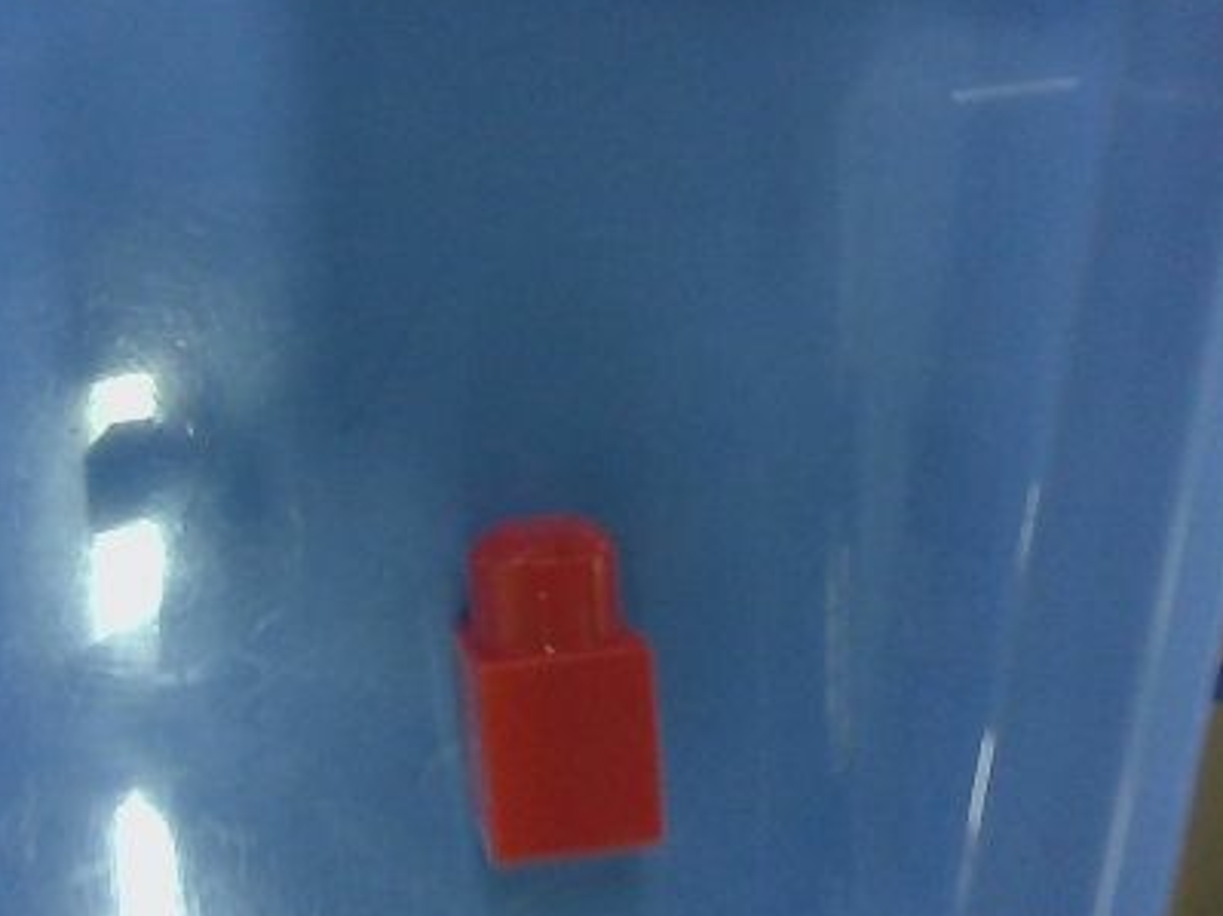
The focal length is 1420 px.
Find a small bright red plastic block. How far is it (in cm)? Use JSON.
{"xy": [562, 733], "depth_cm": 25.6}
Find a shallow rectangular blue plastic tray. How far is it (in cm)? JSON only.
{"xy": [219, 176], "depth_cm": 26.9}
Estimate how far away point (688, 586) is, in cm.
29.4
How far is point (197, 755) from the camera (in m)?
0.288
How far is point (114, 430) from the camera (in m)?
0.276
